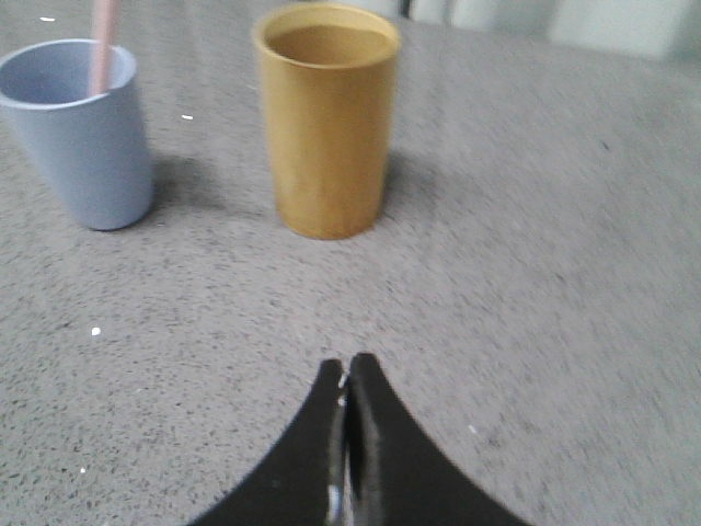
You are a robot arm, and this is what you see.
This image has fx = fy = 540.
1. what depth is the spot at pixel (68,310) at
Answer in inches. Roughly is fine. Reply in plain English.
The spot at pixel (68,310) lies at roughly 13 inches from the camera.
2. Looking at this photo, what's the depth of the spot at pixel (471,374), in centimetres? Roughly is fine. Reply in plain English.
The z-distance from the camera to the spot at pixel (471,374) is 31 centimetres.
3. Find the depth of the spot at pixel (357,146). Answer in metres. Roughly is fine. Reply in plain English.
In this image, the depth of the spot at pixel (357,146) is roughly 0.32 metres.
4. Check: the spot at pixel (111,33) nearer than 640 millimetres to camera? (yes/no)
Yes
